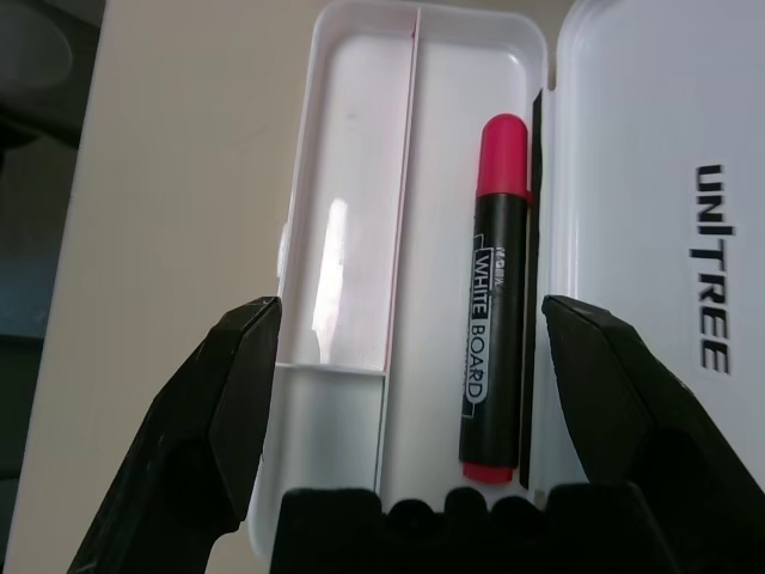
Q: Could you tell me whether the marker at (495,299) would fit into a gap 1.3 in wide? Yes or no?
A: yes
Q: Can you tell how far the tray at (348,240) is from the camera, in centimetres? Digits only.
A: 16
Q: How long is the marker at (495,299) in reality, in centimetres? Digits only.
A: 12
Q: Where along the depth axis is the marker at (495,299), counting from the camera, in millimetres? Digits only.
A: 150
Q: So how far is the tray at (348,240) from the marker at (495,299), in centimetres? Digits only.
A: 5
